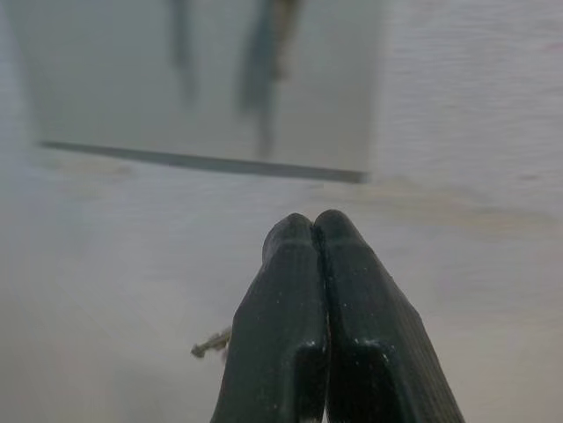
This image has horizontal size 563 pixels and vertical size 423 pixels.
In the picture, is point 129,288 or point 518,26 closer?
point 518,26

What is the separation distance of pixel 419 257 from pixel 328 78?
0.495 ft

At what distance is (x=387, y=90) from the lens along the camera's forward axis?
9.14 inches

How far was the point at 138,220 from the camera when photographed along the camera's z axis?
0.35 metres

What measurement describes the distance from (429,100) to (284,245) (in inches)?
7.75

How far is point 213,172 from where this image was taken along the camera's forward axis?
11.69 inches

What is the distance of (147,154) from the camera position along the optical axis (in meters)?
0.31

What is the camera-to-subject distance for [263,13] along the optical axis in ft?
0.76

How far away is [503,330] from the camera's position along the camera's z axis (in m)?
0.28

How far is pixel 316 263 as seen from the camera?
0.239 ft

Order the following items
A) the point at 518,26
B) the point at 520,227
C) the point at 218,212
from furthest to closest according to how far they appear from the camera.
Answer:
the point at 218,212 → the point at 520,227 → the point at 518,26

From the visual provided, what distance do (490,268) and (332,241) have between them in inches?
9.45

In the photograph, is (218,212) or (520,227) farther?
(218,212)

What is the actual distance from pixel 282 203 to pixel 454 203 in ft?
0.42

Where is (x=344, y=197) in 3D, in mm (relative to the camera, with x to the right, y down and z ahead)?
(50, -9, 273)

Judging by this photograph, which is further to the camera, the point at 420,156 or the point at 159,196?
the point at 159,196

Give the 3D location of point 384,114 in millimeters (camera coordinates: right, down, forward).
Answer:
(71, -64, 239)

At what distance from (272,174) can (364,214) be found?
7.8 cm

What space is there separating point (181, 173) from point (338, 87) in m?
0.15

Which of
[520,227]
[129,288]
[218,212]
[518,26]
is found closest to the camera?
[518,26]

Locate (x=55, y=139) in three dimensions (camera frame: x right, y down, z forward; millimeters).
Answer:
(-209, -66, 336)

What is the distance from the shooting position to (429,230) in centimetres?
26.6

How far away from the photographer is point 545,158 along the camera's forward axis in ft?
0.74
